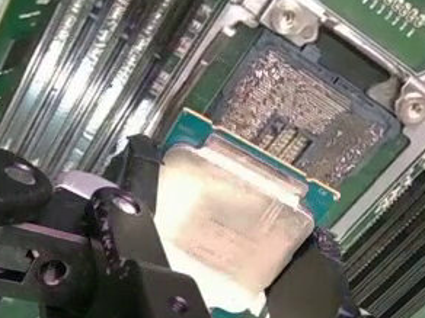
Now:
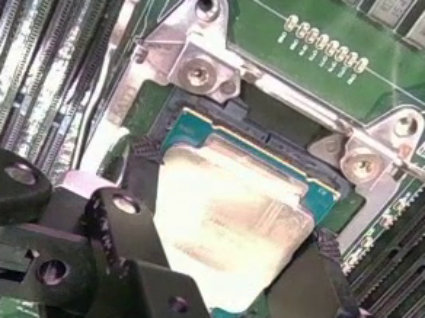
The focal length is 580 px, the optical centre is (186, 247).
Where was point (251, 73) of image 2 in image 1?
[330, 20]
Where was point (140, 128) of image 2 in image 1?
[224, 67]
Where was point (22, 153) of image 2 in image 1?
[120, 81]
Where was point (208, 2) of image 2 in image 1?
out of view
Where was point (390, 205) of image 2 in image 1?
out of view
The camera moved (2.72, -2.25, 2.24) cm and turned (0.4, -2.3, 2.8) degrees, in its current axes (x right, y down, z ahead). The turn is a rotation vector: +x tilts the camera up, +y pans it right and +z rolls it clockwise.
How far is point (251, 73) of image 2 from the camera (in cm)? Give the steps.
Match in image 1: (330, 20)
Lens distortion: small
Without the rotation = (330, 20) rotated by (-0.4, 2.3, -2.8) degrees = (343, 15)
Shift in x = 343 - 251 = 92 px
Pixels from centre = 343 - 186 = 157 px
Depth = (focal length × move right - pixels from centre × move ahead) / shift = (580 × 2.72 - 157 × 2.24) / 92 = (1577.6 - 351.68) / 92 = 1225.92 / 92 = 13.3 cm
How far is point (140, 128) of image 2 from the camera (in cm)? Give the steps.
Match in image 1: (224, 67)
Lens distortion: small
Without the rotation = (224, 67) rotated by (-0.4, 2.3, -2.8) degrees = (239, 69)
Shift in x = 239 - 140 = 99 px
Pixels from centre = 239 - 186 = 53 px
Depth = (focal length × move right - pixels from centre × move ahead) / shift = (580 × 2.72 - 53 × 2.24) / 99 = (1577.6 - 118.72) / 99 = 1458.88 / 99 = 14.7 cm
